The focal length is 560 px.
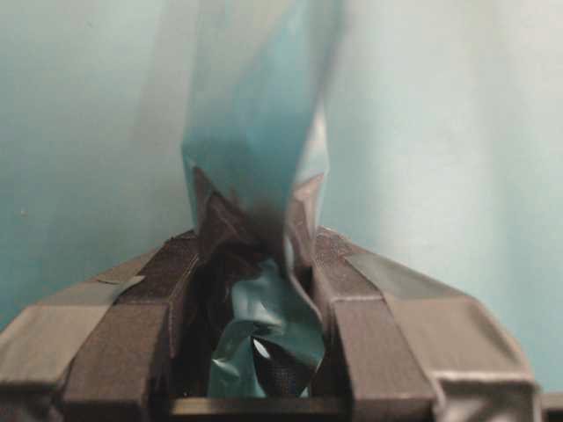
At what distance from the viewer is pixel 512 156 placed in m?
0.141

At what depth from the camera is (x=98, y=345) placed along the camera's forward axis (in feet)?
0.229

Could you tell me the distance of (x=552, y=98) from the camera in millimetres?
142

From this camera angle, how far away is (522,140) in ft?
0.463

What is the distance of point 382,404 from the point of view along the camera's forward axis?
59mm

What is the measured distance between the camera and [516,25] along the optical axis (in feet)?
0.487

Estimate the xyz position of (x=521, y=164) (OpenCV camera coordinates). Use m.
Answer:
(0.063, -0.011, 0.141)

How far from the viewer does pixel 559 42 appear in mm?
147

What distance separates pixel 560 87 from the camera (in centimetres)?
14.3

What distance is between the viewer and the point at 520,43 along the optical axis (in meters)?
0.148
